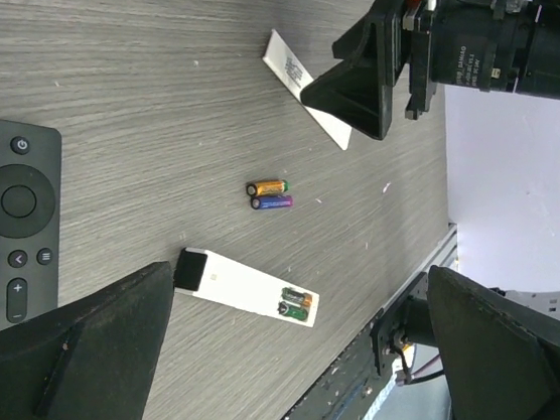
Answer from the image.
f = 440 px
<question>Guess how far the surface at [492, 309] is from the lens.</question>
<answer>approximately 9.3 cm</answer>
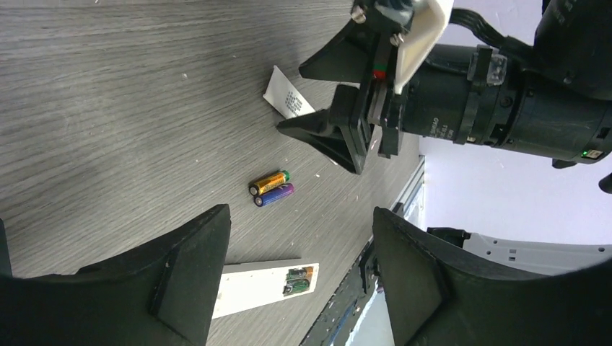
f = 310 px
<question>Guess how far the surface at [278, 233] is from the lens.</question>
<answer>approximately 28.8 cm</answer>
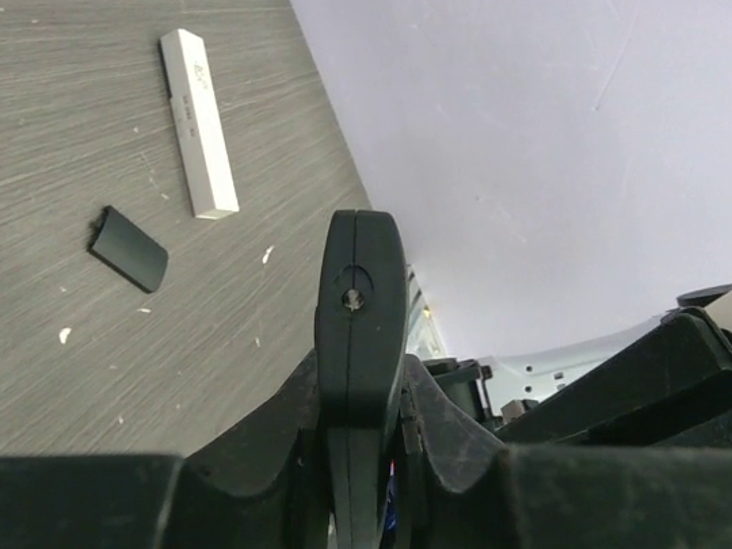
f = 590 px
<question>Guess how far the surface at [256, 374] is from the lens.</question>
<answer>approximately 49.3 cm</answer>
